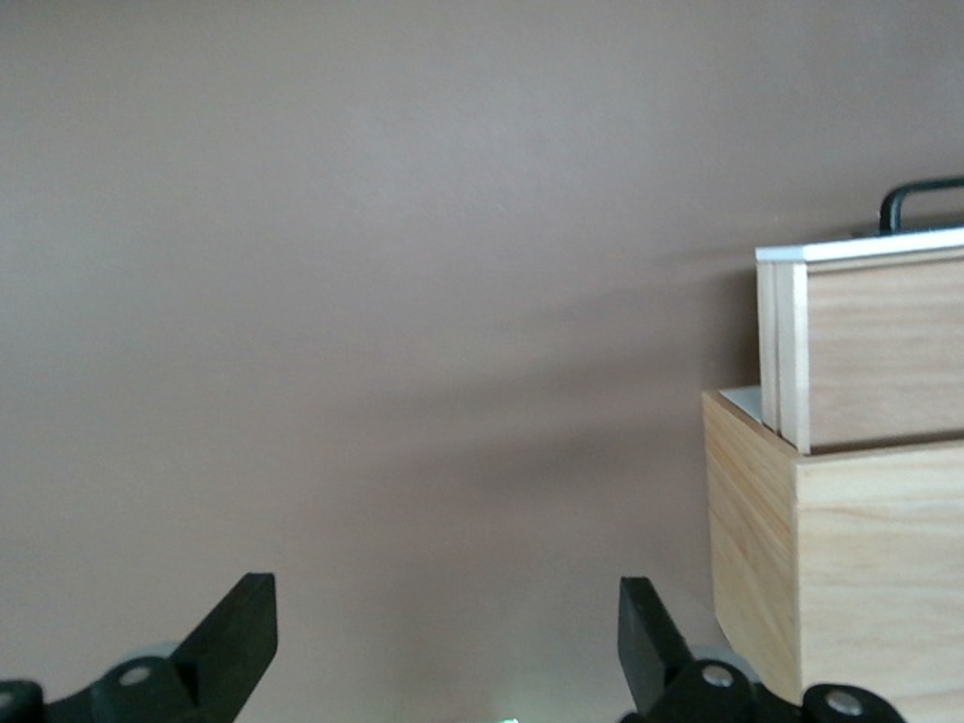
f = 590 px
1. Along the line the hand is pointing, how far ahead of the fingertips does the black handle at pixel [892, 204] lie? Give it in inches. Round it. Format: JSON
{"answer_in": 11}
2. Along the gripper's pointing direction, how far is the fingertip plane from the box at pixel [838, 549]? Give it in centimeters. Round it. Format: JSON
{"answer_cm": 24}
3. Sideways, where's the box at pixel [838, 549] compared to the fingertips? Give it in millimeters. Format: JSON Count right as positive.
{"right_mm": 261}
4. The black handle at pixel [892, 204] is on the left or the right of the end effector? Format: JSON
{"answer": "right"}
